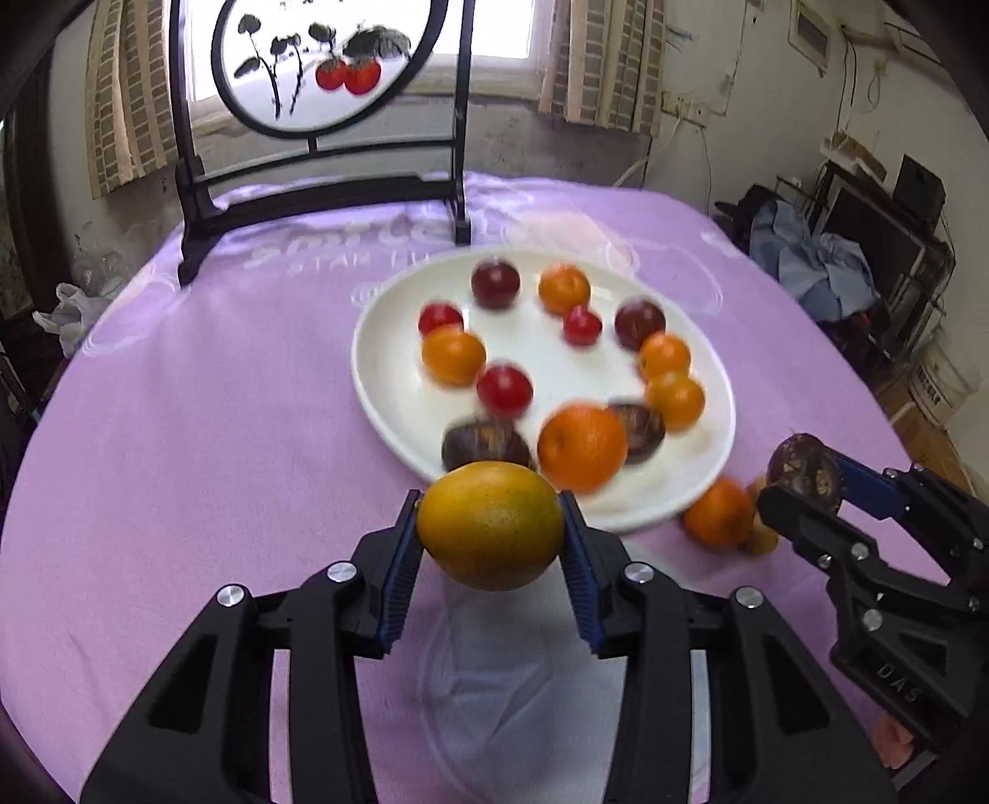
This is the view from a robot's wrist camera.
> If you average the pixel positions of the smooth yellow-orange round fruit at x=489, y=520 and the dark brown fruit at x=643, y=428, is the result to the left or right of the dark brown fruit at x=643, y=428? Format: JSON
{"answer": "left"}
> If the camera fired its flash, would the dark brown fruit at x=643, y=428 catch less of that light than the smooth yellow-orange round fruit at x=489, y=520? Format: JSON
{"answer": "yes"}
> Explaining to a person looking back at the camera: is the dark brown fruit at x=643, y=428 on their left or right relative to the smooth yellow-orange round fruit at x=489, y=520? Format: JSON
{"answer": "left"}
